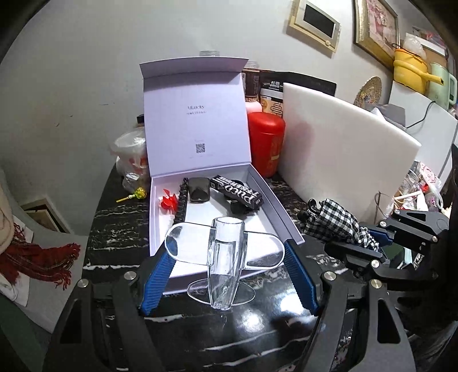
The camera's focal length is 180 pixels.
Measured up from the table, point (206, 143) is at 4.2 in.
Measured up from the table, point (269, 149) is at 3.5 in.
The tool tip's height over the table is 6.1 in.
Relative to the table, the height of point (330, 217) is 7.1 in.
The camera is 10.6 in above the table.
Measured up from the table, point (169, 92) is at 8.5 in.
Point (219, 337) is 0.0 in above the table.
